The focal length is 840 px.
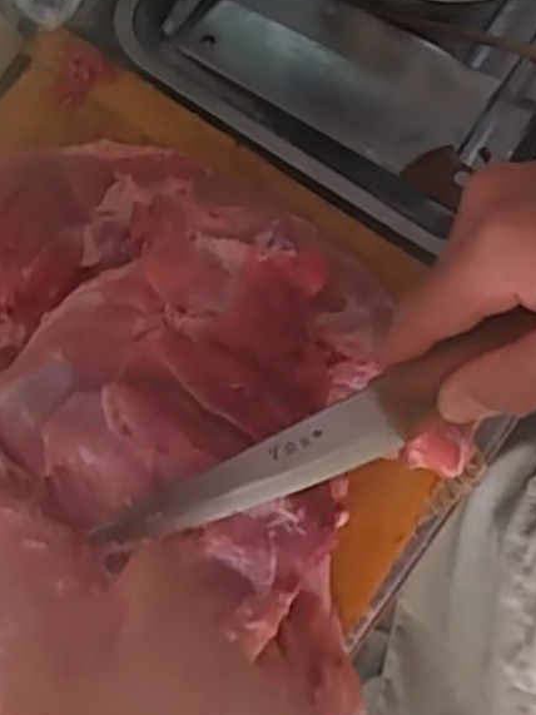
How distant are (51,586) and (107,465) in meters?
0.053

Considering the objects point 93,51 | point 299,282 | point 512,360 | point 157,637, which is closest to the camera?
point 157,637

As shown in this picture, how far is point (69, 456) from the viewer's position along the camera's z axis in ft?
1.208

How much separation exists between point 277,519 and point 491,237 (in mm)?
159

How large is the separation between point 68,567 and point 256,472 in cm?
8.8

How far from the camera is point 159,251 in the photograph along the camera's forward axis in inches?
16.58

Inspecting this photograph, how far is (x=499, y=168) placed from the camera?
1.011 feet

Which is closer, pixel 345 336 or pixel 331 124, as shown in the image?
pixel 345 336

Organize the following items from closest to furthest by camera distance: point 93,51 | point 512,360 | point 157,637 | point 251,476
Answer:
1. point 157,637
2. point 512,360
3. point 251,476
4. point 93,51

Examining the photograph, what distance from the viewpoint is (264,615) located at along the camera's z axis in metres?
0.376

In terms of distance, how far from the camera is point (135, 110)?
1.670 ft

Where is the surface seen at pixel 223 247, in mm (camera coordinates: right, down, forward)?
(-22, -55, 414)

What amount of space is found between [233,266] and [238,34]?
22.5 centimetres

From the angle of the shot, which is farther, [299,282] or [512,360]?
[299,282]

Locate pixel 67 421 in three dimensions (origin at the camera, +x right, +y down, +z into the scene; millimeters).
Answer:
(-91, 29, 378)

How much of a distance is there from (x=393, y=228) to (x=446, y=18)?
0.158 metres

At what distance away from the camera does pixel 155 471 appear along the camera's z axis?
364 millimetres

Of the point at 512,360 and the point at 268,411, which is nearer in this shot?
the point at 512,360

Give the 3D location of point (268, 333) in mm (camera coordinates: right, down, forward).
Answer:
(0, -12, 396)

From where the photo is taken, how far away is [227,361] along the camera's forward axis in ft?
1.285

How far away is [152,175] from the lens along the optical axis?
0.458 meters

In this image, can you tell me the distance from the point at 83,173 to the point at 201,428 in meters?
0.180

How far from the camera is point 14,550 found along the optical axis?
1.171 feet
